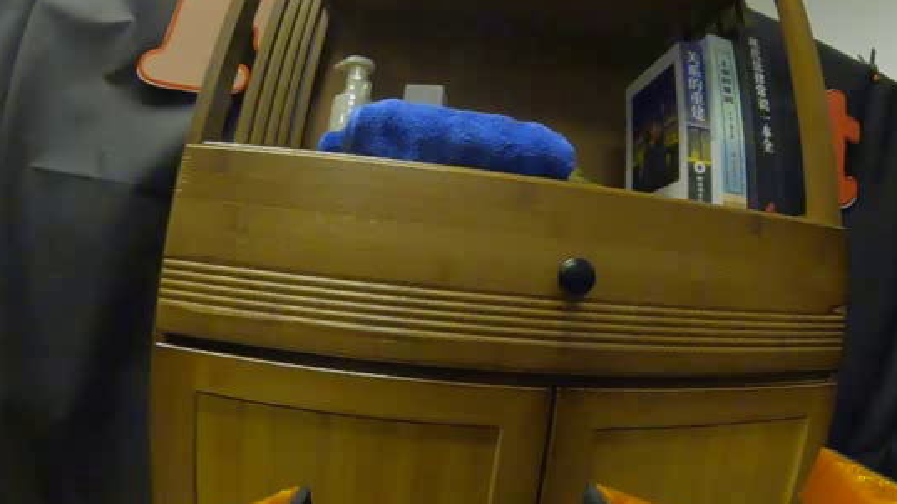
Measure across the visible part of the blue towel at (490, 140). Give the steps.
True span ≈ 17.2 cm
Opposite edges: (343, 123), (574, 150)
Span in pixels = sqrt((574 - 343)^2 + (150 - 123)^2) = 233 px
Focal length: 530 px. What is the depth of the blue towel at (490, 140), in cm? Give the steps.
Distance from the camera = focal length * true span / span in pixels = 530 * 17.2 / 233 = 39.1 cm
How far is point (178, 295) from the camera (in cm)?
31.1
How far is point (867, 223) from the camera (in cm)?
77.0
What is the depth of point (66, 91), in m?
0.581
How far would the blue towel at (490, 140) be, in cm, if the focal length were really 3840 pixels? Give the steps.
Distance from the camera = focal length * true span / span in pixels = 3840 * 17.2 / 233 = 283.5 cm
